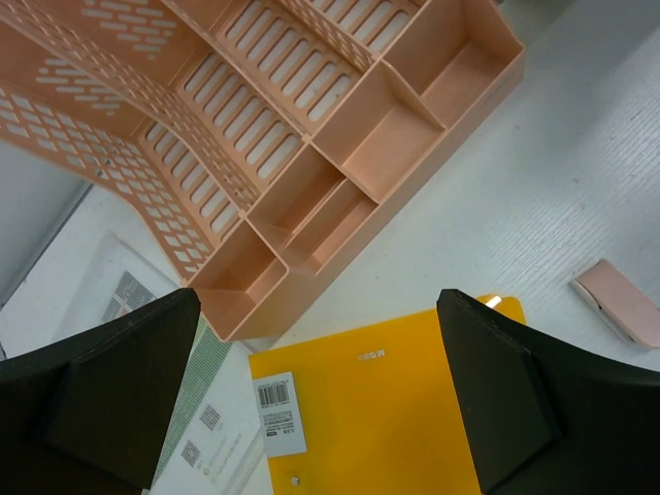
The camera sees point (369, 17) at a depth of 15.5 inches.
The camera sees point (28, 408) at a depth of 2.7 inches.
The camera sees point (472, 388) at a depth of 4.5 inches.
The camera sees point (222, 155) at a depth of 16.5 inches.
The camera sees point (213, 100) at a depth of 18.0 inches.
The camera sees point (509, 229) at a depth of 12.7 inches.
